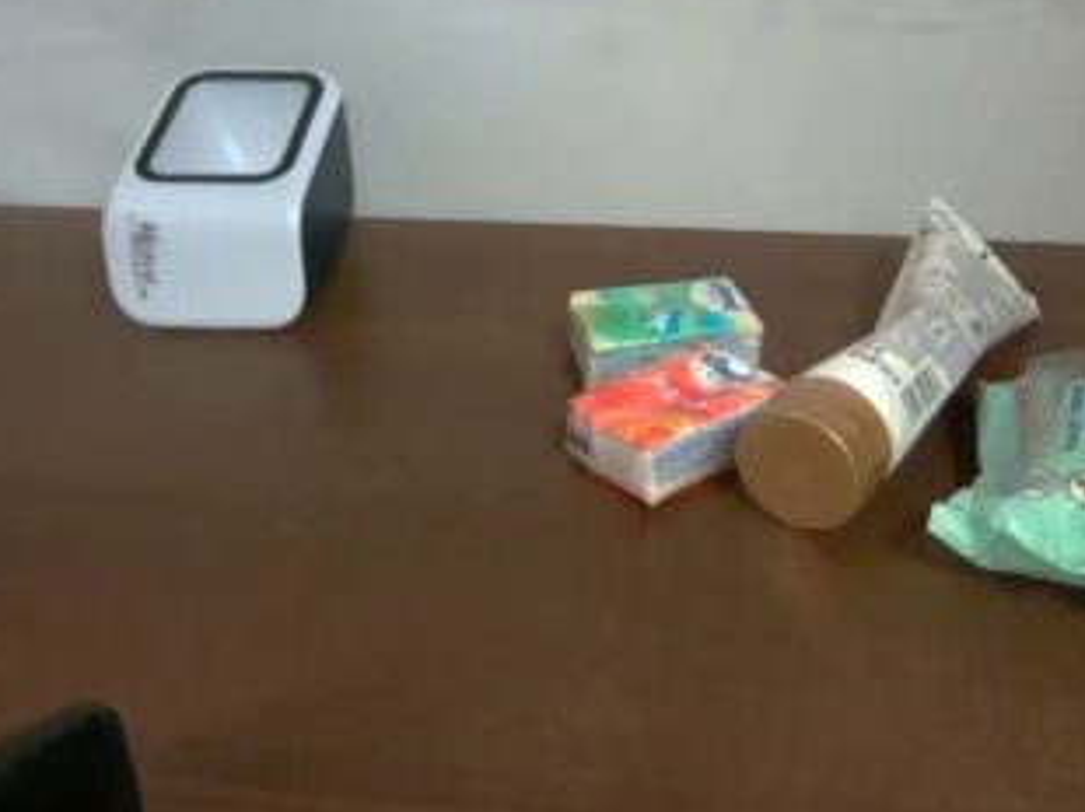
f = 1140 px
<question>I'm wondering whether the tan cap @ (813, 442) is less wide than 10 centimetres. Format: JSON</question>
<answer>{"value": true}</answer>
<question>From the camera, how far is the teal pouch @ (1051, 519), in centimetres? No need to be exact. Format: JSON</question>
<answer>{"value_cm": 35}</answer>
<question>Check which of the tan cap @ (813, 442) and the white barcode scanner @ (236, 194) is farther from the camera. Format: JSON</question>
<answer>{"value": "white barcode scanner"}</answer>
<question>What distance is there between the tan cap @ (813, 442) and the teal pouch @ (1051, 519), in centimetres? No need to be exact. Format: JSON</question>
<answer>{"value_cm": 8}</answer>
